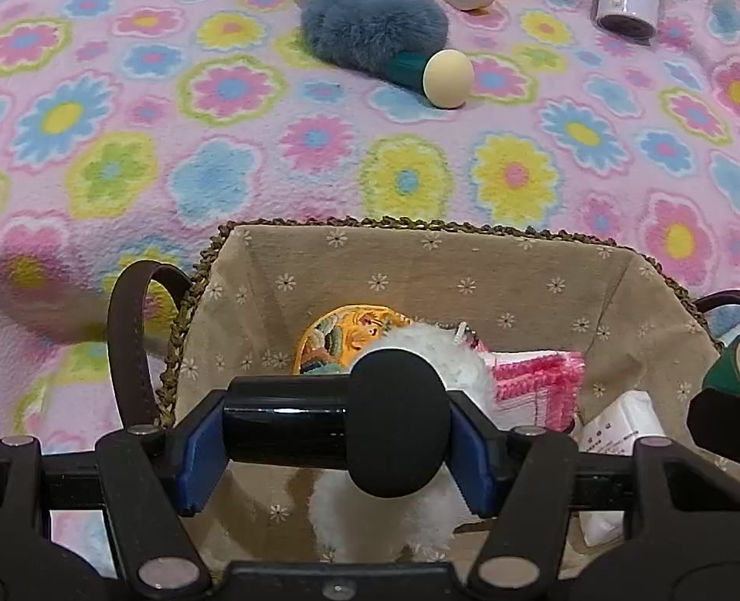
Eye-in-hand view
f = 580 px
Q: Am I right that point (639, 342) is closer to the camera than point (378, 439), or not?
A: no
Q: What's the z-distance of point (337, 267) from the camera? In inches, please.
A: 11.2
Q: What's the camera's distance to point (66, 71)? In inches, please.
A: 12.8
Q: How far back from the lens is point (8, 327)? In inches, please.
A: 10.8
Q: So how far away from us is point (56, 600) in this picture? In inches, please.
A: 2.0
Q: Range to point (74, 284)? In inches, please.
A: 10.6
